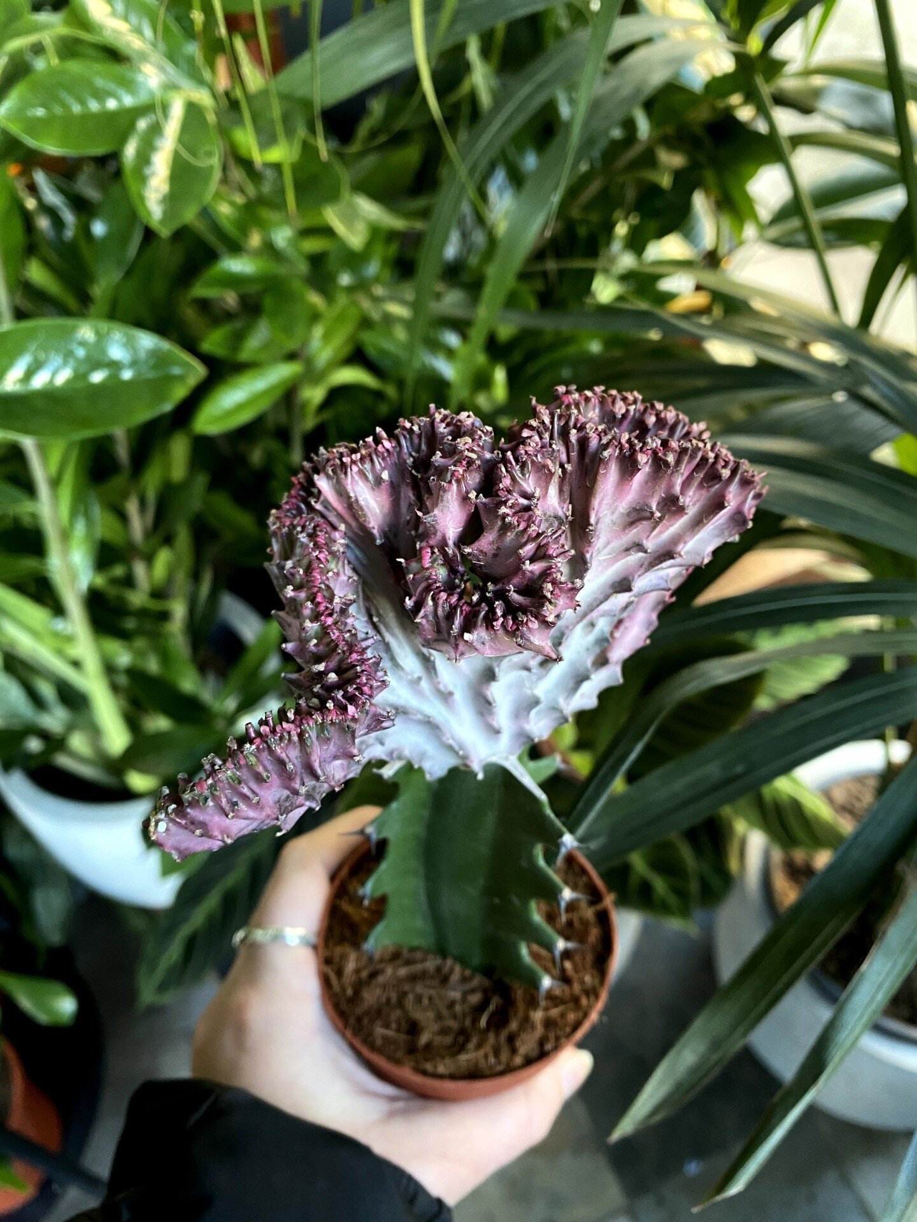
<question>is the thin plant stem @ (76, 609) behind the terracotta pot @ (456, 1084) depth-wise</question>
<answer>yep</answer>
<question>Quick check: how far is the thin plant stem @ (76, 609) from the terracotta pot @ (456, 1084), in millimetres? Number only.</question>
<answer>225</answer>
<question>If you measured straight from the spot at pixel (84, 417) to the spot at pixel (796, 928) with a ruler, what would you get, in millimetres? Number only.</question>
<answer>241</answer>
<question>Which is at less depth: the spot at pixel (613, 1042) or the spot at pixel (796, 928)?</question>
<answer>spot at pixel (796, 928)</answer>
